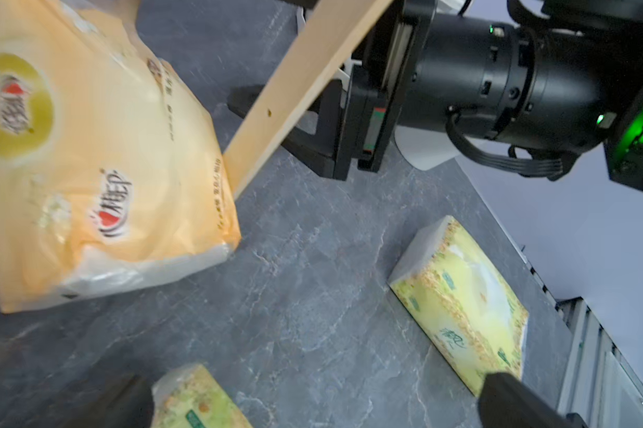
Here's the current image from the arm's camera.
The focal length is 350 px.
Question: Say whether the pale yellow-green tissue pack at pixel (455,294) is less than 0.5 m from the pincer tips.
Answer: yes

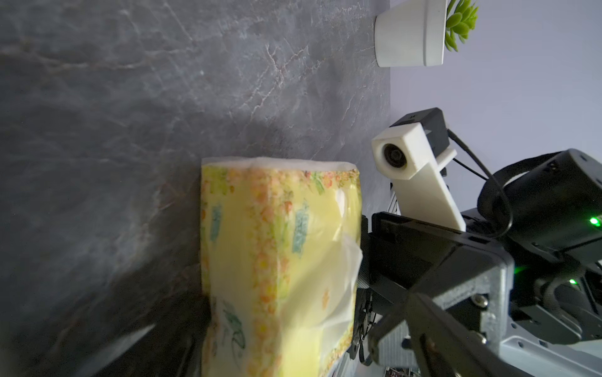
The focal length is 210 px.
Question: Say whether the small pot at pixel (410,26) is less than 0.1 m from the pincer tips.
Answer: no

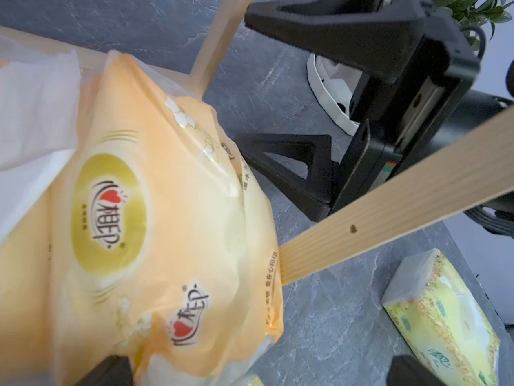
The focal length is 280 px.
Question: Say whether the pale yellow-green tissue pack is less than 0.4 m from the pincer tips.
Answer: yes

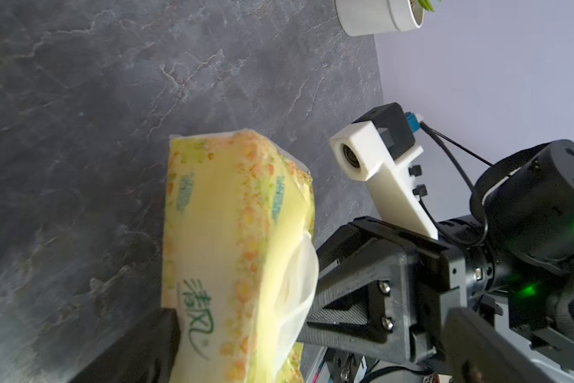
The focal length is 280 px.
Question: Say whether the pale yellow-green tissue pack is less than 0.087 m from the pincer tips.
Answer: yes

